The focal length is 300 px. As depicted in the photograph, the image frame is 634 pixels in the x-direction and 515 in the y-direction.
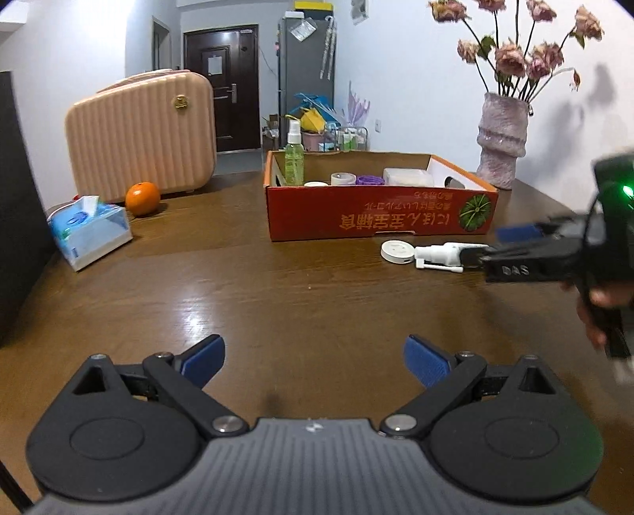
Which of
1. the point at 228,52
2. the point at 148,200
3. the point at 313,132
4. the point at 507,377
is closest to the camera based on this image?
the point at 507,377

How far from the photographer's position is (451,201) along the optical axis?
35.5 cm

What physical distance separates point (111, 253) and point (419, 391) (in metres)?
0.399

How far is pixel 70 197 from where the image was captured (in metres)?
2.149

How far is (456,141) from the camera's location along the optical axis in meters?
1.069

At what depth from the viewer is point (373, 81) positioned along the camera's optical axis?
1739 millimetres

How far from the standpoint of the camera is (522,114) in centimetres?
50.4

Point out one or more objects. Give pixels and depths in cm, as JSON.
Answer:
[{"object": "box", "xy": [376, 218], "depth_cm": 35.8}, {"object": "tissue pack", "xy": [89, 230], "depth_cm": 30.1}, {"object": "green spray bottle", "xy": [294, 157], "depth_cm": 48.2}, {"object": "pink suitcase", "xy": [142, 135], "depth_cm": 42.7}]

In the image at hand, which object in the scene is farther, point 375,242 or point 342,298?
point 375,242

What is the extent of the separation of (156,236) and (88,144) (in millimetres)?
272

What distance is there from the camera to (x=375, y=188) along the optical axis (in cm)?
33.5

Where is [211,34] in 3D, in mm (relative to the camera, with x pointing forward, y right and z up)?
(3246, -1583, 3480)

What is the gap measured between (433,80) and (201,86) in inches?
46.00

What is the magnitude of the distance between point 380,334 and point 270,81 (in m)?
4.717

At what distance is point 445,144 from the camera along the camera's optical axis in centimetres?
115.4

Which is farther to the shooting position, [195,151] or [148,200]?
[195,151]

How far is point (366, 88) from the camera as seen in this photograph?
188.3 cm

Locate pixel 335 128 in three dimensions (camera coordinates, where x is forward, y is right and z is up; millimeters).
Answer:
(2194, 153, 1088)
